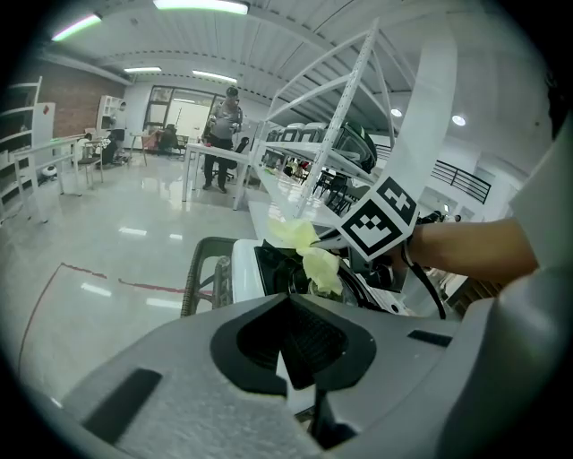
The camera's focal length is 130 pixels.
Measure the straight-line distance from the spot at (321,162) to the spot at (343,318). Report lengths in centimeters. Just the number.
65.8
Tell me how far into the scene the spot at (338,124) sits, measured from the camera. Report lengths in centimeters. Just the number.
50.9
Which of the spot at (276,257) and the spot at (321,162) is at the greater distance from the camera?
spot at (321,162)
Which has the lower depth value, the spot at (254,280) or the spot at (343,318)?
spot at (343,318)
